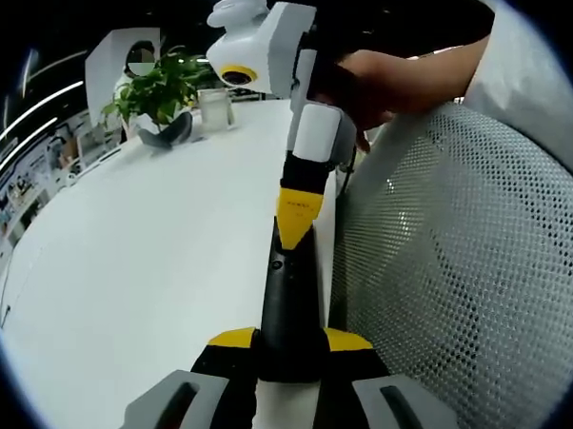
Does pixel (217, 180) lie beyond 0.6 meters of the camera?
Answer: No.
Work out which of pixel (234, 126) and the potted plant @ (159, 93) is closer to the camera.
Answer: The potted plant @ (159, 93).
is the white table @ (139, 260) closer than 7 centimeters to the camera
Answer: No.
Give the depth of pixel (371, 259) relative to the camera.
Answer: 14.6 centimeters.
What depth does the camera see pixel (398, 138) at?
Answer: 15.3 centimeters.
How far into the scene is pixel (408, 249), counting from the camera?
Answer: 11.4 centimeters.
